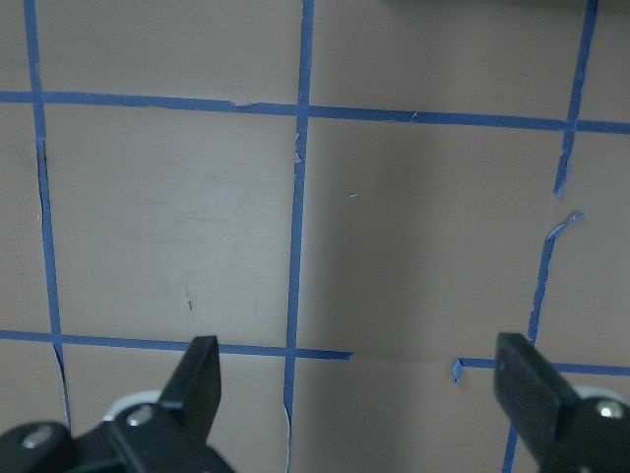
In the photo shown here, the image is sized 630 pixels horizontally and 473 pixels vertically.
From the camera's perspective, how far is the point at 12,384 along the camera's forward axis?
48.4cm

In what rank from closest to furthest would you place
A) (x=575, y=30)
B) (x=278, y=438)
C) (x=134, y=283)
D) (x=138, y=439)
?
(x=138, y=439), (x=575, y=30), (x=134, y=283), (x=278, y=438)

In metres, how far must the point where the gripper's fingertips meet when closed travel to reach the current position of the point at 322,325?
0.306

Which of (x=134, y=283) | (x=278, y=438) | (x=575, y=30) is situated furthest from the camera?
(x=278, y=438)

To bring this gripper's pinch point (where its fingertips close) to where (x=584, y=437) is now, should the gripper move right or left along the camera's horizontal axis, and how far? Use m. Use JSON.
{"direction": "right", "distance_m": 0.039}

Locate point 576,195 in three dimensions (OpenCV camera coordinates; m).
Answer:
(0.234, -0.036, 0.424)

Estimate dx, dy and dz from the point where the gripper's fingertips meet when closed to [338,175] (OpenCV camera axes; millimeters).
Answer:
(2, -93, 265)

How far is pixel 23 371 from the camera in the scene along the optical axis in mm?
479

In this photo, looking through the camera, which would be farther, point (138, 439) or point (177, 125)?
point (177, 125)

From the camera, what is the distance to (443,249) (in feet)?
1.442

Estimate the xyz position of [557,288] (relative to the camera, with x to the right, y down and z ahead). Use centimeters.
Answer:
(22.8, 5.2, 44.6)

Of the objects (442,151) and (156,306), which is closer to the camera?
(442,151)

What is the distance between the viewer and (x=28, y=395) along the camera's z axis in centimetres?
48.6

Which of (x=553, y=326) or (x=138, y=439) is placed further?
(x=553, y=326)

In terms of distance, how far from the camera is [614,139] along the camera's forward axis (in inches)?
16.21

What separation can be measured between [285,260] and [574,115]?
0.292 metres

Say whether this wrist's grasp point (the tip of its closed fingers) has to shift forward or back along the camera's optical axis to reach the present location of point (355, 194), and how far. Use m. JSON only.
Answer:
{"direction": "forward", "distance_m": 0.270}

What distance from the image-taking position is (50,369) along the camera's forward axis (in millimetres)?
478

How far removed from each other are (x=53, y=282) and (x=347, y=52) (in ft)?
1.172

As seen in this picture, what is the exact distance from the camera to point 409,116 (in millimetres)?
411

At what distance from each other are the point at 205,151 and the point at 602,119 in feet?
1.173

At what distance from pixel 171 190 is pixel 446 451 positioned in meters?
0.392

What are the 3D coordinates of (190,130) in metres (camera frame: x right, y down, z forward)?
(-0.120, -0.094, 0.417)

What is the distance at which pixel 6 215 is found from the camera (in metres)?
0.438

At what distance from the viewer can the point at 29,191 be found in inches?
17.03

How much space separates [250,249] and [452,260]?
194 millimetres

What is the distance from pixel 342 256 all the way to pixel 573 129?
0.779 ft
